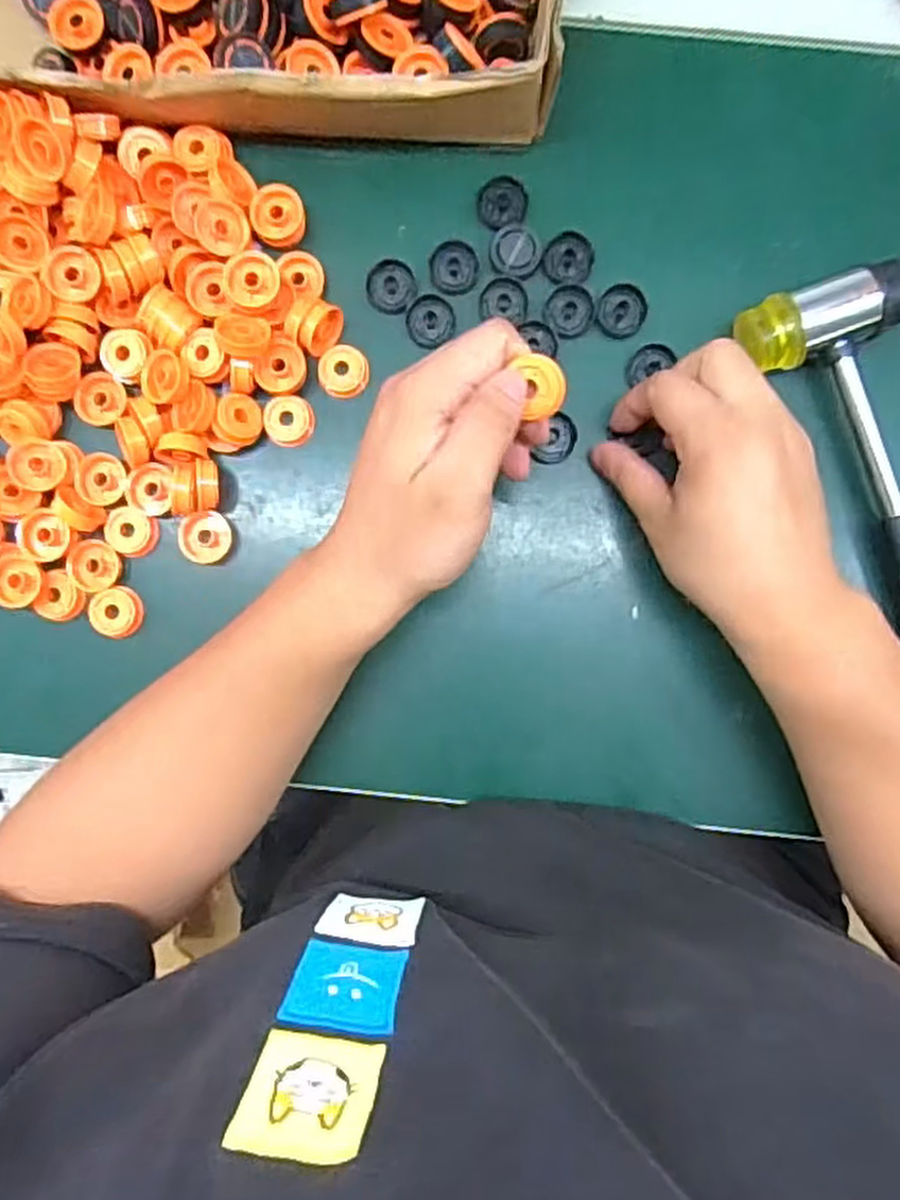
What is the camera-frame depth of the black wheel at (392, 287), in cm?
40.3
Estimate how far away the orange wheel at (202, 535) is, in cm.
40.3
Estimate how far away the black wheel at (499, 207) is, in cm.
40.1
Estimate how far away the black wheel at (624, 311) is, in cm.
39.9
